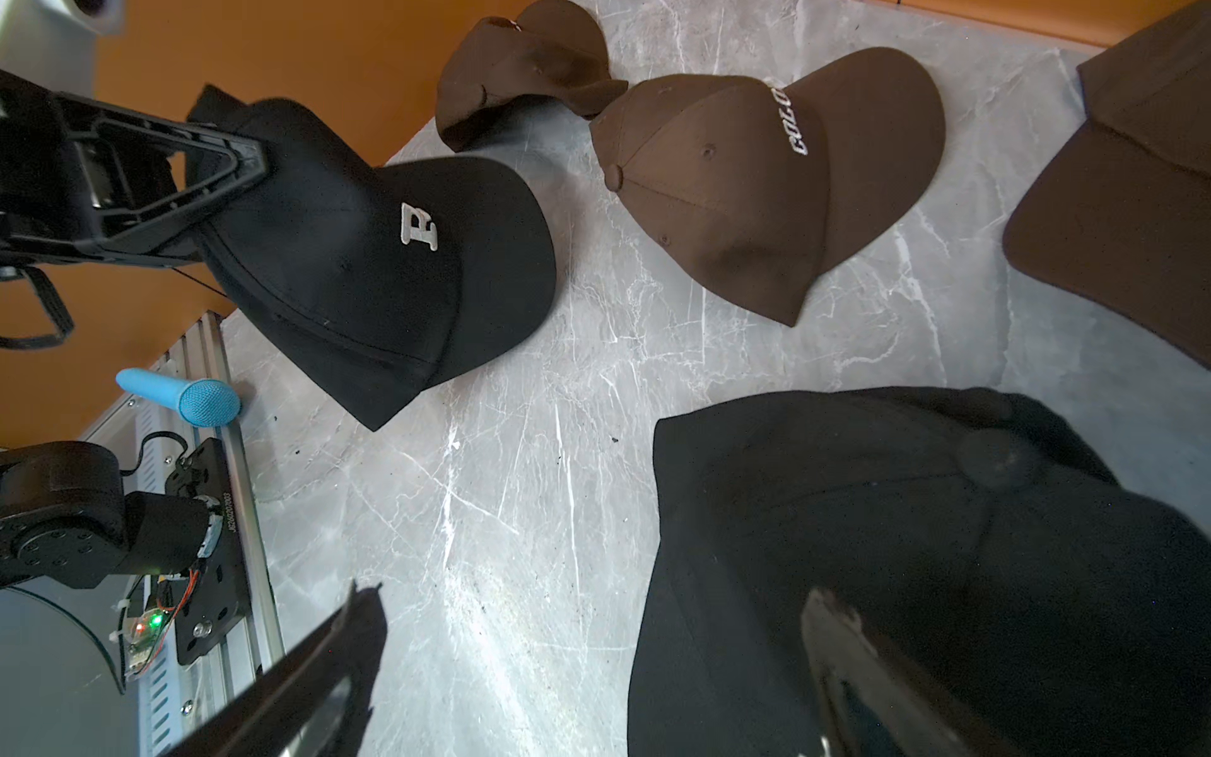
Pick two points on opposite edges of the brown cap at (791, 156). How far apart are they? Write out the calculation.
Physical size ≈ 14.9 cm
Edges: (710, 76), (873, 238)
Apparent size = √((873 − 710)² + (238 − 76)²) = 230 px
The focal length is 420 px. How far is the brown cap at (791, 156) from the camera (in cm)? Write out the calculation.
Depth = focal length × physical size ÷ apparent size = 420 × 14.9 ÷ 230 = 27.2 cm
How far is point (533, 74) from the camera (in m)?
0.373
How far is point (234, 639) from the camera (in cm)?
35.5
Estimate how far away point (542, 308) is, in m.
0.349
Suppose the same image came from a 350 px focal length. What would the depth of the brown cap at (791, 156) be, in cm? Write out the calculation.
Depth = focal length × physical size ÷ apparent size = 350 × 14.9 ÷ 230 = 22.7 cm
